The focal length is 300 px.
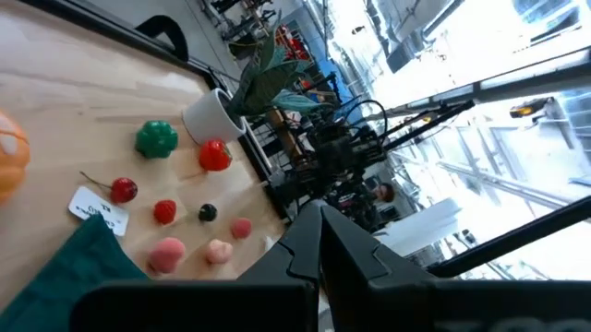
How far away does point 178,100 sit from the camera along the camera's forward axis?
0.549 metres

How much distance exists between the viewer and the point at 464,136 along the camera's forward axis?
13.104 ft

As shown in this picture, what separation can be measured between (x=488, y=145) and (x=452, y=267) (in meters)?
3.572

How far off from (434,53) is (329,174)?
146.97 inches

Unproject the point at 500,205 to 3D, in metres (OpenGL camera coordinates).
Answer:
(2.558, -0.456, -3.724)

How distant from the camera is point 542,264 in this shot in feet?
10.958

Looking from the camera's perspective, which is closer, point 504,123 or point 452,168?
point 504,123

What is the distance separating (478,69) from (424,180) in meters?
1.850

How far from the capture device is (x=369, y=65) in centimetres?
448.3

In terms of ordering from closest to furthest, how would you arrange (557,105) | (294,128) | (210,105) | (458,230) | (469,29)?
(210,105) → (294,128) → (557,105) → (469,29) → (458,230)

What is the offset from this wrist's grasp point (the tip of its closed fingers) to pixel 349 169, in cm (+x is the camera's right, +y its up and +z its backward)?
(10.7, 1.8, -56.5)

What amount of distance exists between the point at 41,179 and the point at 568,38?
3141mm

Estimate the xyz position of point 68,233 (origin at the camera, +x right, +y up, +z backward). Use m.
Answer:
(-0.177, -0.050, -0.229)

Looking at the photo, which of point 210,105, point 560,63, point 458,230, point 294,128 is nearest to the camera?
point 210,105

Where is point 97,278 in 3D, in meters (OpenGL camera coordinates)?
(-0.147, -0.081, -0.218)

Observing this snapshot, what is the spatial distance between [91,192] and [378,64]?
15.307 ft

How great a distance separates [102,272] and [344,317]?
22.2 centimetres

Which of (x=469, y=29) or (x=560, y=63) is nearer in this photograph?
(x=560, y=63)

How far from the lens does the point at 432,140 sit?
14.834ft

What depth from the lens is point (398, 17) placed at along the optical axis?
415.8 centimetres

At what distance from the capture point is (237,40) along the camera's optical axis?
450.8 cm

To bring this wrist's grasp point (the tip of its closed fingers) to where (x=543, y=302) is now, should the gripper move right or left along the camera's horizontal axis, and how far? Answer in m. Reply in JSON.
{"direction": "right", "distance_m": 0.019}

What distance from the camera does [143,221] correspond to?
312 millimetres

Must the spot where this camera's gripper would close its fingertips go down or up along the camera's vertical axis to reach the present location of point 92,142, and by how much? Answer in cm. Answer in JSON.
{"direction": "up", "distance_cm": 4.6}

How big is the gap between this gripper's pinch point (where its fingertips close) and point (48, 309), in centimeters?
18.9

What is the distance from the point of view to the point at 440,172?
4.449 metres

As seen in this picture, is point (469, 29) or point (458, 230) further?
point (458, 230)
